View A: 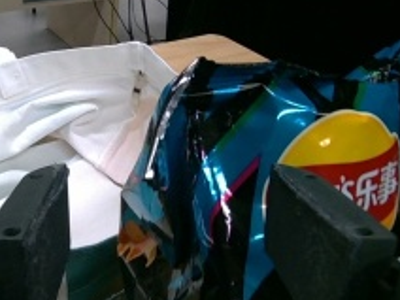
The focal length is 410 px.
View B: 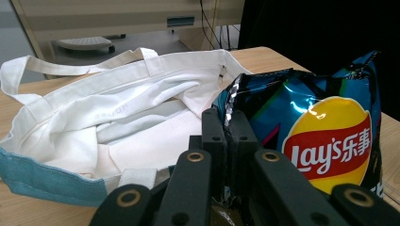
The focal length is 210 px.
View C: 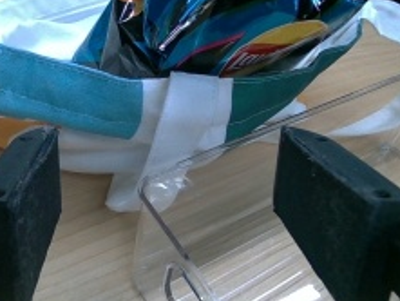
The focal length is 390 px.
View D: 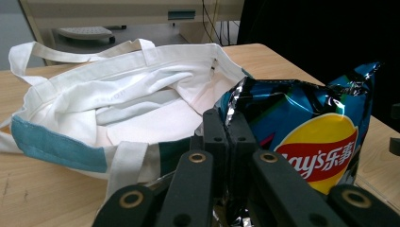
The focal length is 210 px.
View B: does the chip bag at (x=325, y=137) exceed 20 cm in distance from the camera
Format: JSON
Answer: {"value": false}
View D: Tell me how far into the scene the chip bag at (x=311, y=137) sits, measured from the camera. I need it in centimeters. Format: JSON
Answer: {"value_cm": 11.6}
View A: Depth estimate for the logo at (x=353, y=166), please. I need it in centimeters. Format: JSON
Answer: {"value_cm": 14.3}
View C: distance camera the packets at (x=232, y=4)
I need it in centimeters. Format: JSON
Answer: {"value_cm": 17.2}
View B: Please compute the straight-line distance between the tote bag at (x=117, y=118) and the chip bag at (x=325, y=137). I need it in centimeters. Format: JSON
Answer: {"value_cm": 28.2}
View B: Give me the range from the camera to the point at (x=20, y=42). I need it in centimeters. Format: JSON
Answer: {"value_cm": 109.2}
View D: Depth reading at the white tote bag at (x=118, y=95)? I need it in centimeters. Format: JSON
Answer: {"value_cm": 34.7}
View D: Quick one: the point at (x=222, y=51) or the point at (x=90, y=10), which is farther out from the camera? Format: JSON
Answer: {"value": "point at (x=90, y=10)"}
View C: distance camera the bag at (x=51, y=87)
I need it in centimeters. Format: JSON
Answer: {"value_cm": 18.1}
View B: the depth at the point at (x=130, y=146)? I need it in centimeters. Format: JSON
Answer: {"value_cm": 29.9}
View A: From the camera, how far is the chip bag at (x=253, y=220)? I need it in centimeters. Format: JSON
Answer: {"value_cm": 12.2}
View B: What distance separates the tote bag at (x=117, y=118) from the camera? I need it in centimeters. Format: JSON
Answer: {"value_cm": 31.4}
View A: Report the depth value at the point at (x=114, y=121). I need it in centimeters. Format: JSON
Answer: {"value_cm": 38.4}
